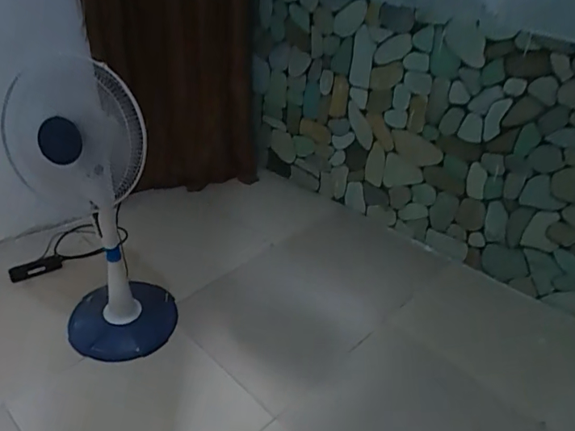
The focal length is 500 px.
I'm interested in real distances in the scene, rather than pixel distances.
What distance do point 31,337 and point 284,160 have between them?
1559 mm

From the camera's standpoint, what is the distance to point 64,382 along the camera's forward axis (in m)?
1.632

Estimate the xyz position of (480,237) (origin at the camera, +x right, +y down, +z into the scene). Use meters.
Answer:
(0.868, 0.100, 2.297)

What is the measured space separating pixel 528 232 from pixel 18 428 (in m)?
2.030

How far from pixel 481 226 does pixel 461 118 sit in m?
0.490

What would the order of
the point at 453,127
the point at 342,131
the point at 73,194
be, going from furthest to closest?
the point at 342,131 > the point at 453,127 > the point at 73,194

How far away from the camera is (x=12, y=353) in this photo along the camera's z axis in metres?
1.691

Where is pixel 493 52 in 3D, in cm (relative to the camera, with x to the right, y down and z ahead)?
(85.1, -67.6, 212.1)

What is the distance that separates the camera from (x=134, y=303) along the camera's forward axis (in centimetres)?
186.2

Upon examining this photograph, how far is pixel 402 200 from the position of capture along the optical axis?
2551 millimetres

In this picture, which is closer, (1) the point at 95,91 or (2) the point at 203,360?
(1) the point at 95,91

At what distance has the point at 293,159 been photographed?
9.084 ft

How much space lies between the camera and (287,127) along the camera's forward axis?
105.18 inches

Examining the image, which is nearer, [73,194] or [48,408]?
[73,194]

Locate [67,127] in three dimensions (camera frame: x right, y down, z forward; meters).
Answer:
(-0.511, -0.206, 1.136)

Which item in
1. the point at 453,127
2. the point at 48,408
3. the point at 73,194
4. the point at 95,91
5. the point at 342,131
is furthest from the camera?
the point at 342,131

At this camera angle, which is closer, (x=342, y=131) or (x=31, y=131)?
(x=31, y=131)

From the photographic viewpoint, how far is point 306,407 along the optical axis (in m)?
2.096

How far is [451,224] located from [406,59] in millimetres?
791

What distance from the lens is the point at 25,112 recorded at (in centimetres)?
127.4

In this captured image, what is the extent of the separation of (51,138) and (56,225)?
1103 mm

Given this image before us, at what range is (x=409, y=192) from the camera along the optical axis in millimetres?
2511

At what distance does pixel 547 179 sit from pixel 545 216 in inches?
6.08
